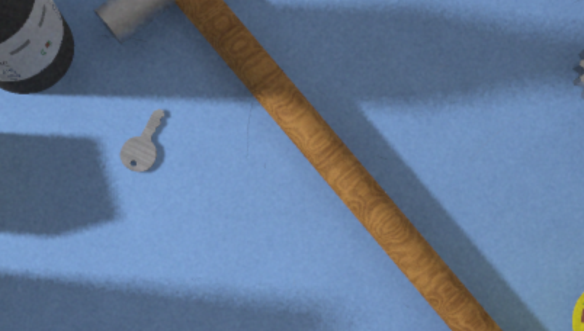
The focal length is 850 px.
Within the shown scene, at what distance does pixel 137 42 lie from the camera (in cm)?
54.7

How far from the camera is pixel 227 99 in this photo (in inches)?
21.58

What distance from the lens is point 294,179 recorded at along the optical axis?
0.546 metres

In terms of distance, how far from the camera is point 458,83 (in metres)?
0.562

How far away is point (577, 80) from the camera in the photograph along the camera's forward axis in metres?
0.562

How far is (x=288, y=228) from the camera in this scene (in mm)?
542

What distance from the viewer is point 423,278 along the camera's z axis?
0.522 meters

